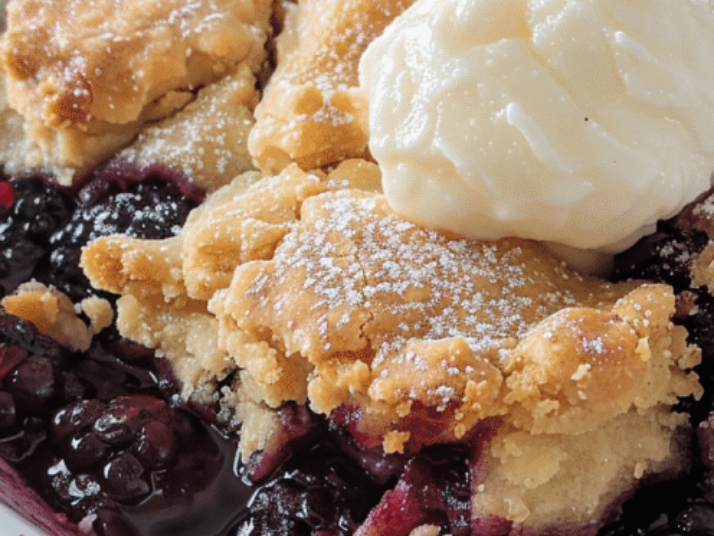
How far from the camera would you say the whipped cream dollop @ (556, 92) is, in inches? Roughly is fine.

11 inches

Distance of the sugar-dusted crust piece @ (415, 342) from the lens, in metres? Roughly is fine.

0.27 metres

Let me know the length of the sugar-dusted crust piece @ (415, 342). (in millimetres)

90 millimetres

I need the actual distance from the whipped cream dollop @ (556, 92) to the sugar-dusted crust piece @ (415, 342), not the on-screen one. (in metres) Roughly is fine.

0.04 metres

